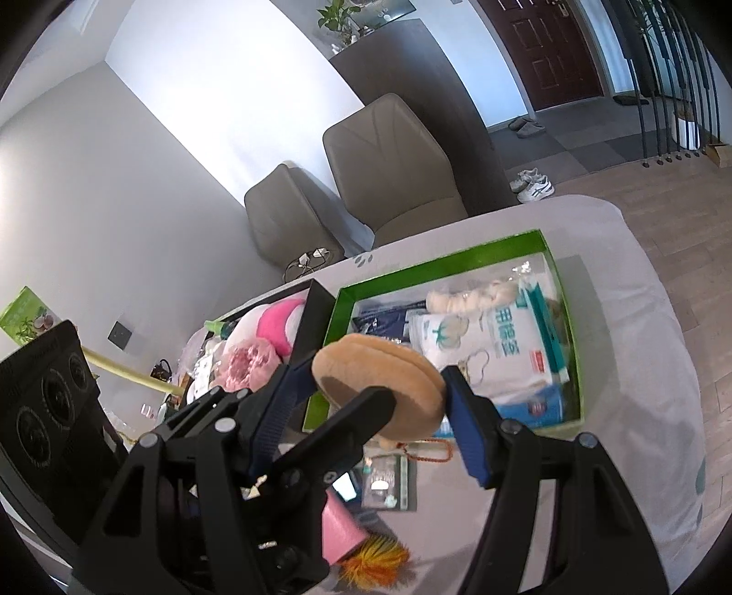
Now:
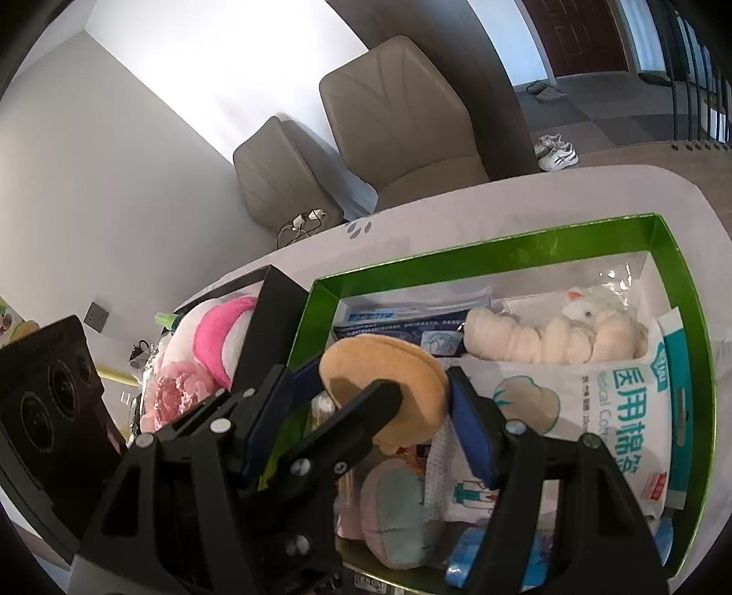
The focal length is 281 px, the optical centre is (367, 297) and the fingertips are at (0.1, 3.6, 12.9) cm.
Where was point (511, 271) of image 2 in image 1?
[460, 273]
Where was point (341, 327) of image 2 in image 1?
[357, 318]
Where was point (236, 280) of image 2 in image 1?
[281, 292]
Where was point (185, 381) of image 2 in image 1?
[256, 349]
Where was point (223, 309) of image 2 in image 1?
[281, 305]
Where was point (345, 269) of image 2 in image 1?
[359, 280]
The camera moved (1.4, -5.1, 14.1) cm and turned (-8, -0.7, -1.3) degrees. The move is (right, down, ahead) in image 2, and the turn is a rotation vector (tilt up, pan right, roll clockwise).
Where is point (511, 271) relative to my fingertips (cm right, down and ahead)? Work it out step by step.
Same point in image 1: (460, 273)
Lens distortion: too large to triangulate
Depth by eye: about 17.4 cm
Right of the camera: about 9.9 cm
Down from the camera: about -1.8 cm
From the fingertips = (right, down, depth) - fingertips = (9.9, -1.8, 17.4) - (0.1, 3.6, 12.9) = (9.8, -5.4, 4.5) cm
Between the fingers? no
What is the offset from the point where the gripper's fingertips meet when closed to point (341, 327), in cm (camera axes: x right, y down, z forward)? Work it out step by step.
Same point in image 1: (357, 318)
Lens distortion: small
With the camera's turn undone = (357, 318) rotated by (8, 0.7, 1.3) degrees = (360, 279)
Parallax in y = 279 - 327 = -48 px
Pixels from centre = 279 - 297 = -18 px
Depth = (focal length * move down - pixels from centre * move ahead) / parallax = (281 * (-5.1) - (-18) * 14.1) / (-48) = (-1433.1 - (-253.8)) / (-48) = -1179.3 / (-48) = 24.6 cm
Right of the camera = (x - centre x) * depth / focal length = (341 - 367) * 24.6 / 281 = -2.3 cm
Down from the camera = (y - centre y) * depth / focal length = (327 - 297) * 24.6 / 281 = 2.6 cm
From the fingertips = (right, down, depth) - fingertips = (-2.3, 2.6, 24.6) - (0.1, 3.6, 12.9) = (-2.4, -1.0, 11.7) cm
Between the fingers? no
